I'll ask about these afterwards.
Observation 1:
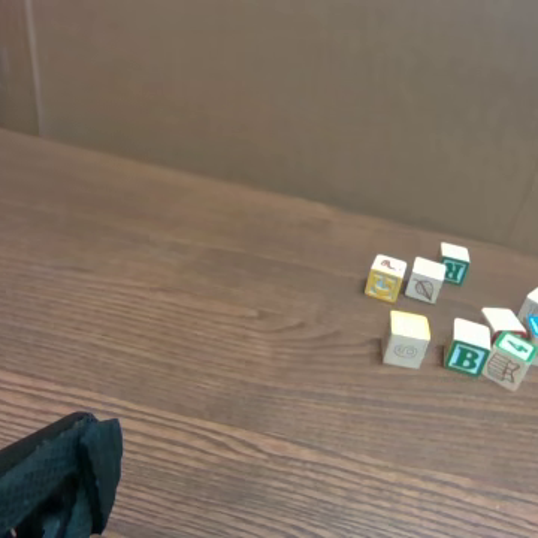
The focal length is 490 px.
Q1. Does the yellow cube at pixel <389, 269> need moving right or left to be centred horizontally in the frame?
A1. left

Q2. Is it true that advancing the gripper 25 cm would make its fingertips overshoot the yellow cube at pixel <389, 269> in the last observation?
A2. no

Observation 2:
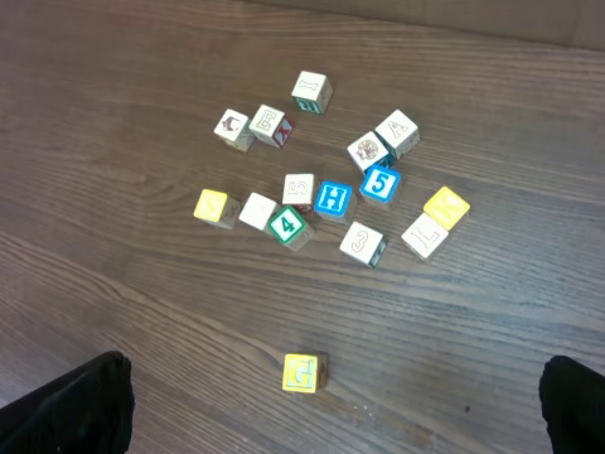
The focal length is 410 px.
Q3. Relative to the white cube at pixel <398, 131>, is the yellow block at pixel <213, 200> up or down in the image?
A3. down

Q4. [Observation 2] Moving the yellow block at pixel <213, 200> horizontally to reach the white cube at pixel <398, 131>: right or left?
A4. right

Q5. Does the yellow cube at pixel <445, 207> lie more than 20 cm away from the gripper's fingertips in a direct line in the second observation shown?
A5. yes

